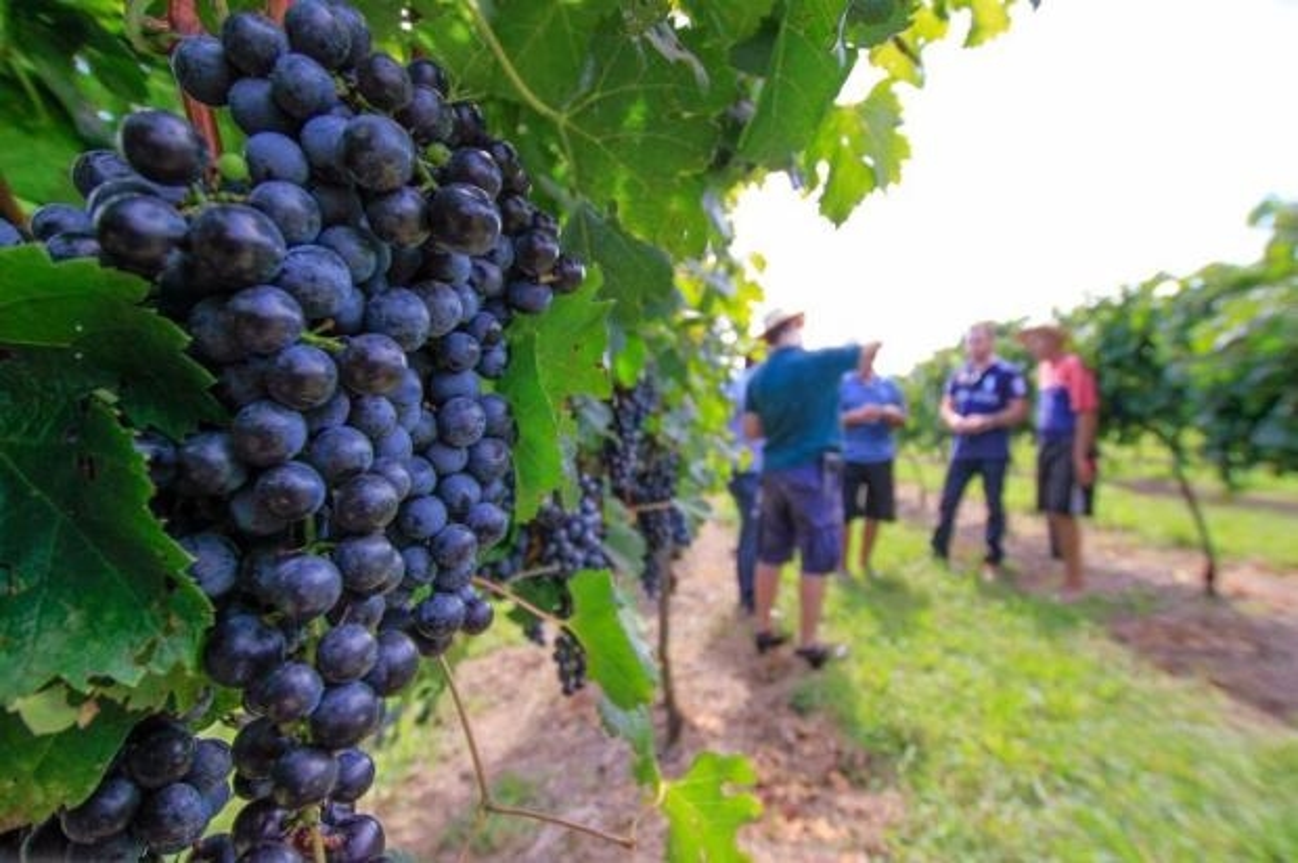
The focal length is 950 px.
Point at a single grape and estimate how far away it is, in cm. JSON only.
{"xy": [235, 246], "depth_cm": 21.9}
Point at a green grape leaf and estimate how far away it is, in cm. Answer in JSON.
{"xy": [551, 384], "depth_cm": 31.5}
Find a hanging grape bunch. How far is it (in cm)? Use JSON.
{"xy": [645, 478], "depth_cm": 86.3}
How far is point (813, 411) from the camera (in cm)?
113.7
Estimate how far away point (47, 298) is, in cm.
22.1
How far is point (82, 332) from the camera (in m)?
0.224
